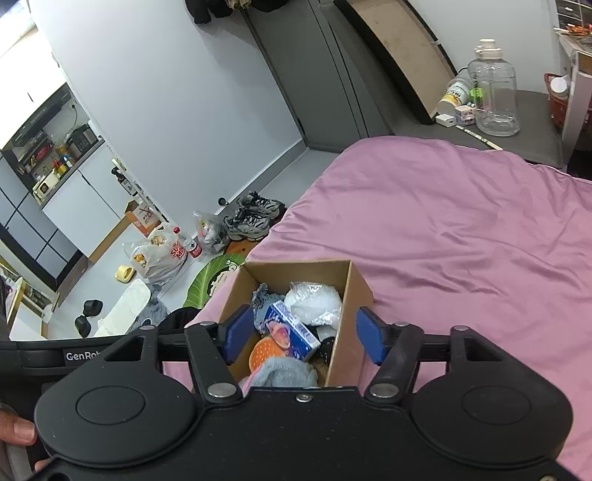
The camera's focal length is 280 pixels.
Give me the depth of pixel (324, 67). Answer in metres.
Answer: 1.095
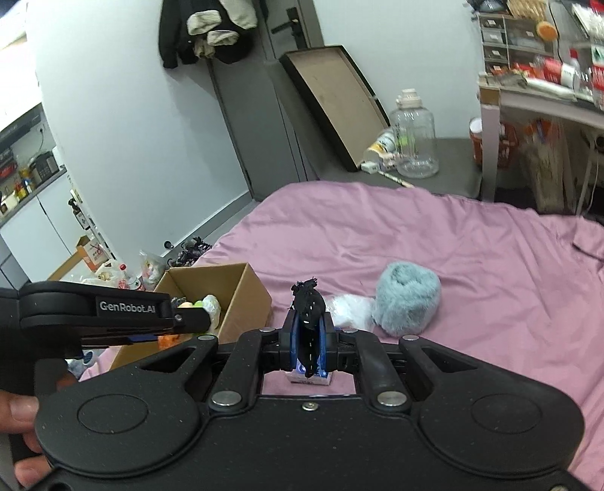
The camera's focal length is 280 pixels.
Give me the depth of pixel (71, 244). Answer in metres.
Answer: 1.767
